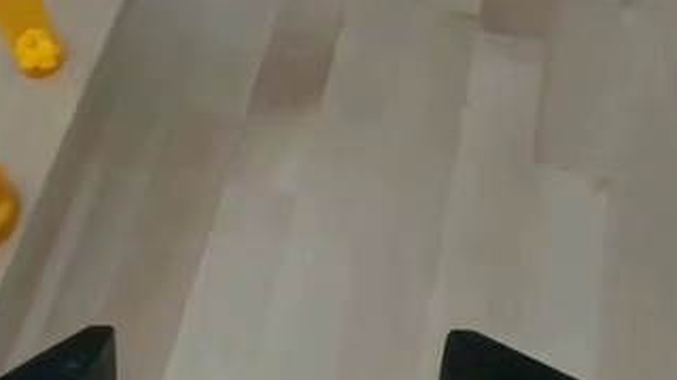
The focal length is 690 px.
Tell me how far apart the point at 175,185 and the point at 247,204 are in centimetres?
5.0

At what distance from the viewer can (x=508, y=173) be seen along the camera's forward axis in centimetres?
46.8

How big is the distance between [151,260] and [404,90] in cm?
20.9

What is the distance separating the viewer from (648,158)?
0.48 metres

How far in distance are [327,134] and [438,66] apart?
0.10 metres

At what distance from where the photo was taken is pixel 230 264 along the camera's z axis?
0.42 metres

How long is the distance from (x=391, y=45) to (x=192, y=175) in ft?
0.57

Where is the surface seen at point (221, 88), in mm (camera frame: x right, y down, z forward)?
(-84, -72, 488)

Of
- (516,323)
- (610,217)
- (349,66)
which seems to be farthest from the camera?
(349,66)

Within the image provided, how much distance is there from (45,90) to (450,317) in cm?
26.1

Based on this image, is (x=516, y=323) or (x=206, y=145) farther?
(x=206, y=145)

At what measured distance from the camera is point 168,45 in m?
0.50

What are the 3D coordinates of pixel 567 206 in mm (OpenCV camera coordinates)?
(140, 12, 458)

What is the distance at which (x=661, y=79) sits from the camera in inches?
20.06

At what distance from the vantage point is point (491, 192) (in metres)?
0.46

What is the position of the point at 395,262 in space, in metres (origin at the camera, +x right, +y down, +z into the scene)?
(0.033, 0.045, 0.433)

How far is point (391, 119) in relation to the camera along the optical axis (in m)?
0.48

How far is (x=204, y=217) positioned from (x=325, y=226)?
0.255ft

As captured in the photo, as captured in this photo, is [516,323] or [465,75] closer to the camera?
[516,323]

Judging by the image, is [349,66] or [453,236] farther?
[349,66]

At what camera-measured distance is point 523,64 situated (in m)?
0.51

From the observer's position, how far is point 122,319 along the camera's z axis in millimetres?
401

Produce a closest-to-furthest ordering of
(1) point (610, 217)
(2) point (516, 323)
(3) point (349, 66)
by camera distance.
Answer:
(2) point (516, 323) → (1) point (610, 217) → (3) point (349, 66)
